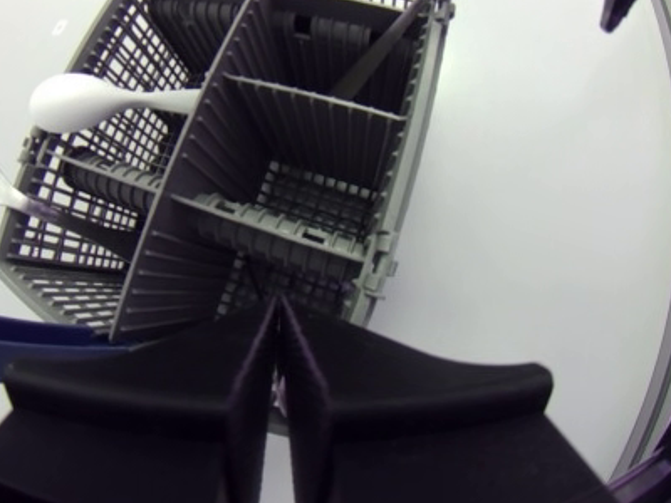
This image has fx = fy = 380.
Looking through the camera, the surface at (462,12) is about 247 mm away.
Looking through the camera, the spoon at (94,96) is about 126 mm away.
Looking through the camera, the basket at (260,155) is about 205 mm away.
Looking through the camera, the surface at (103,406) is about 34 mm away.
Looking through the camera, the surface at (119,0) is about 133 mm away.
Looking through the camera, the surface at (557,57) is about 242 mm away.
